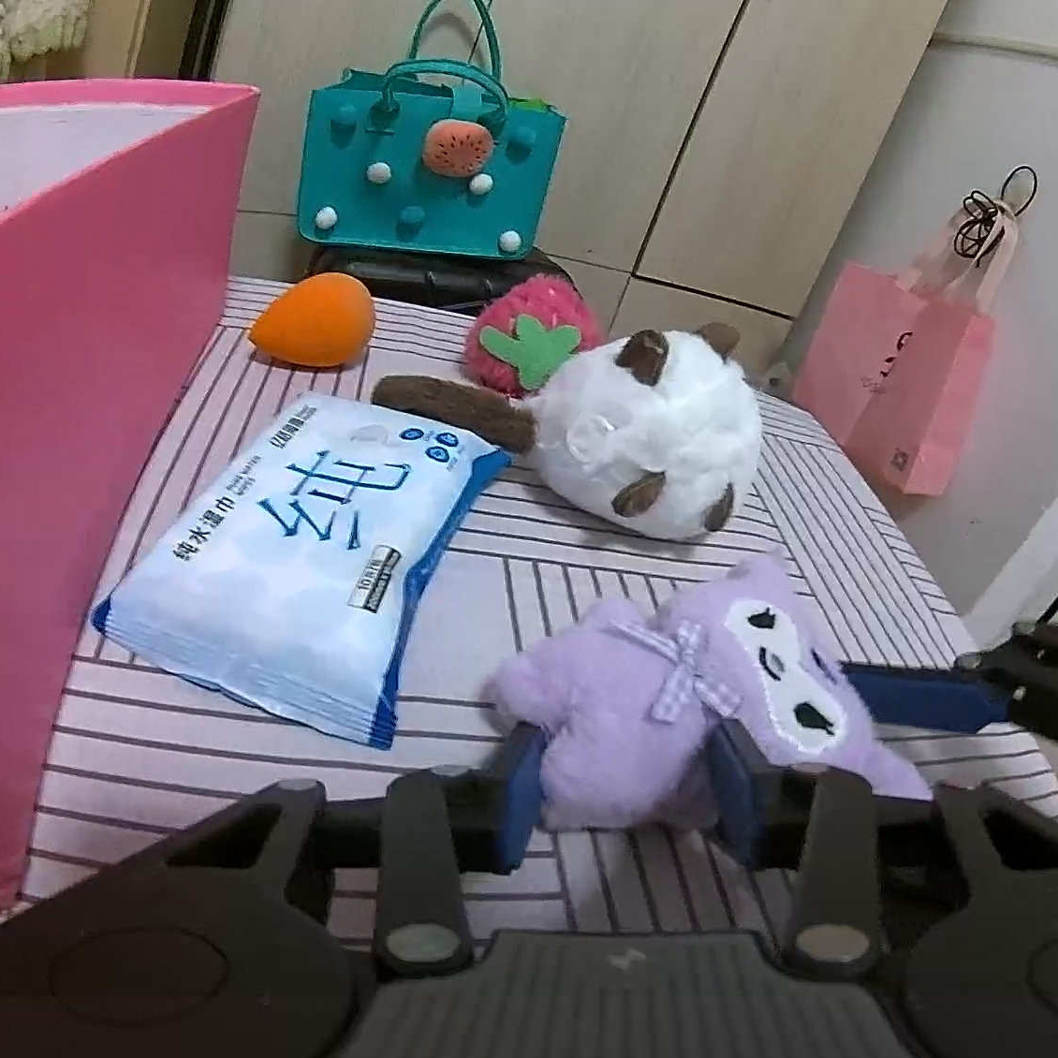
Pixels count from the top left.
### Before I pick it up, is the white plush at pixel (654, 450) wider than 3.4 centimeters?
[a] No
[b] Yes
b

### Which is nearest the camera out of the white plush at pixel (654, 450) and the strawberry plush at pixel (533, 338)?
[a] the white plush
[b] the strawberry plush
a

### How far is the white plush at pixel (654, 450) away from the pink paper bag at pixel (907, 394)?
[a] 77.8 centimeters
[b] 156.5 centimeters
a

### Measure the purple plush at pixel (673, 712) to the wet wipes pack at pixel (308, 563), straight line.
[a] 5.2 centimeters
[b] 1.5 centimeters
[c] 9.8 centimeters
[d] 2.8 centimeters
c

